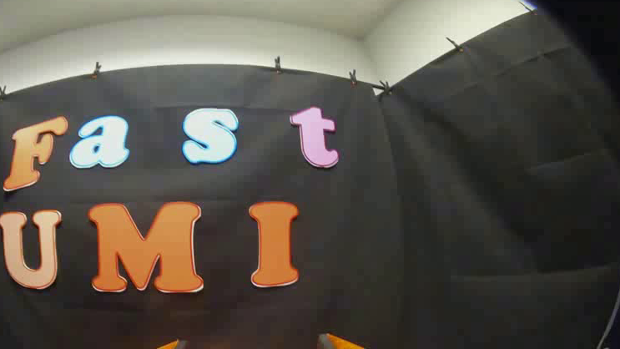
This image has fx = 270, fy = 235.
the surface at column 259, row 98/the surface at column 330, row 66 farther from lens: The surface at column 330, row 66
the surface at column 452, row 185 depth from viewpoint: 99.7 centimeters
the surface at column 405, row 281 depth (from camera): 101.8 centimeters
